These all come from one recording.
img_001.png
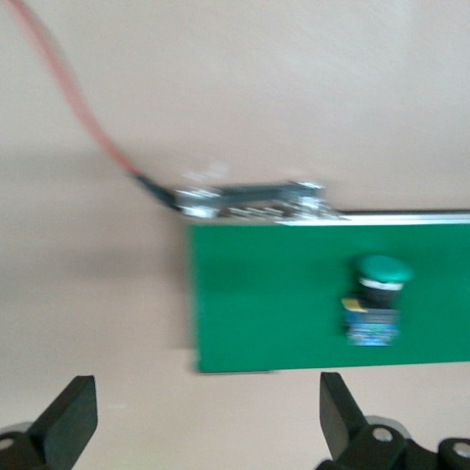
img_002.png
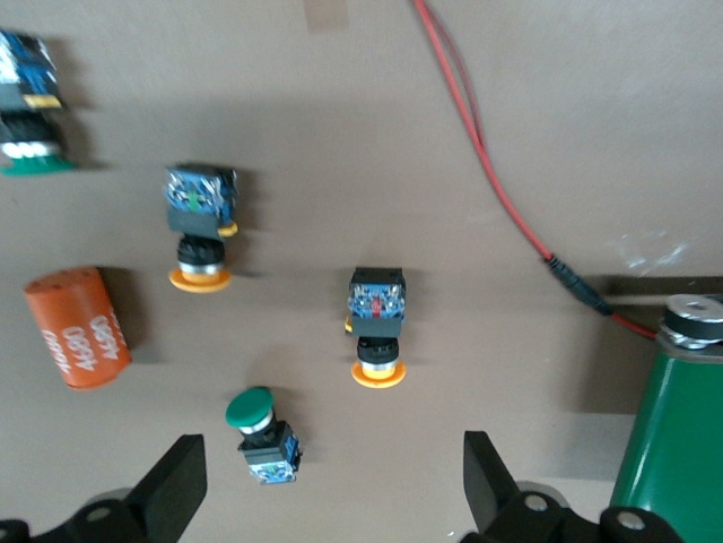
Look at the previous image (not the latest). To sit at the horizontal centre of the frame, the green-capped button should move left.
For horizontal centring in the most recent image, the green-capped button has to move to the right.
